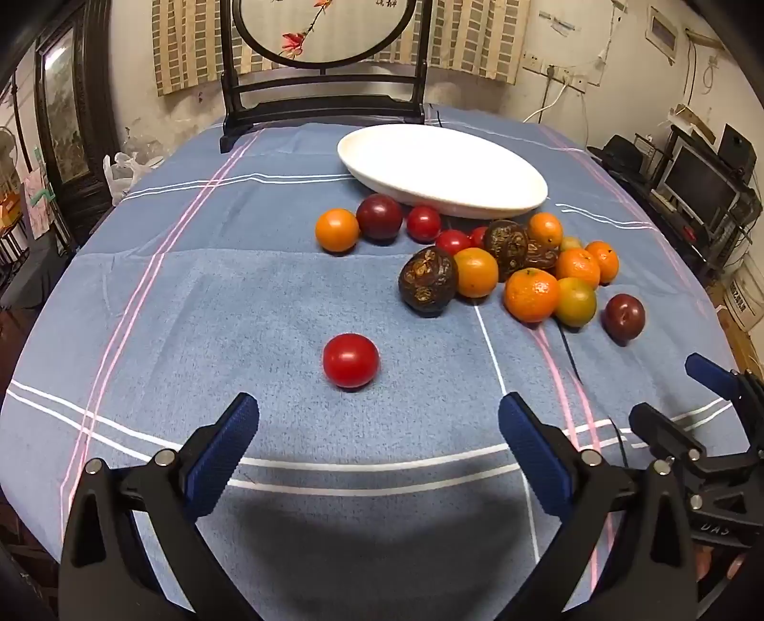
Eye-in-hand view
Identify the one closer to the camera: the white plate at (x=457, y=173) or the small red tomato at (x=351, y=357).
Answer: The small red tomato
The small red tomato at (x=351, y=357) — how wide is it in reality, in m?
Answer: 0.03 meters
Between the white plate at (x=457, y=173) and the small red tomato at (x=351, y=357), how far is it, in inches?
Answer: 12 inches
